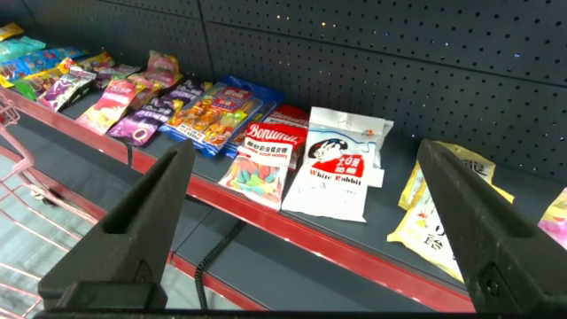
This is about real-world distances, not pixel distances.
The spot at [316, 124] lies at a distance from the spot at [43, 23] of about 110 centimeters.
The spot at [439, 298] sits 42 centimeters from the camera.
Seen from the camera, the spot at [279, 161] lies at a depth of 53 centimeters.
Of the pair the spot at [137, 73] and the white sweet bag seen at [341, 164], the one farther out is the spot at [137, 73].
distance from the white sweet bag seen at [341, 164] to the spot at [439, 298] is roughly 25 centimeters
